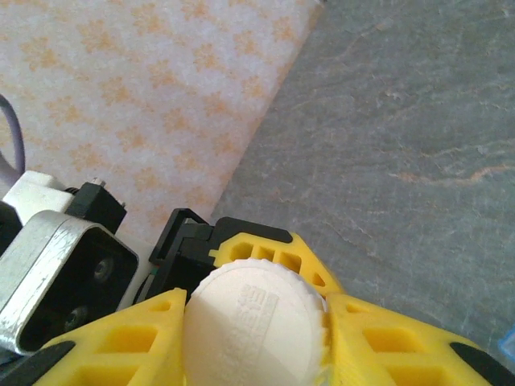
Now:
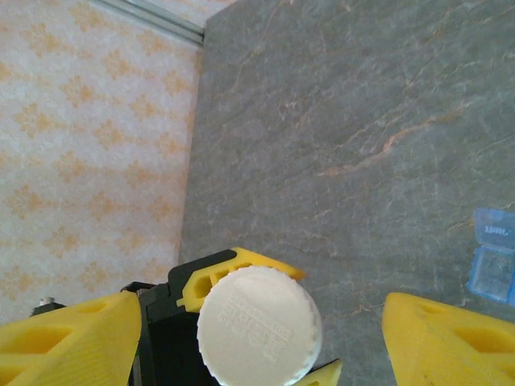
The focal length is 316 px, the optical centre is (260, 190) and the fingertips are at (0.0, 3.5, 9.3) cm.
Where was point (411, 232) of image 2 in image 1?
[462, 267]
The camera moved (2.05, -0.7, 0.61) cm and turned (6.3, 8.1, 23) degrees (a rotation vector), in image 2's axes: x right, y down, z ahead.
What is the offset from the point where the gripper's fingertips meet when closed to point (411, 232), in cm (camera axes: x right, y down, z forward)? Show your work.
Same point in image 1: (462, 267)
Lens distortion: small, but the parallax is too slight for a reliable depth
Estimated depth ≈ 31.4 cm
Right of the camera = (x - centre x) * depth / focal length = (411 - 260) * 31.4 / 316 = 15.0 cm
Down from the camera = (y - centre y) * depth / focal length = (232 - 190) * 31.4 / 316 = 4.2 cm
Offset = (right, down, depth) - fingertips = (15.0, 4.2, 31.4) - (0.0, 3.5, 9.3) = (15.0, 0.7, 22.1) cm
Between the fingers? no
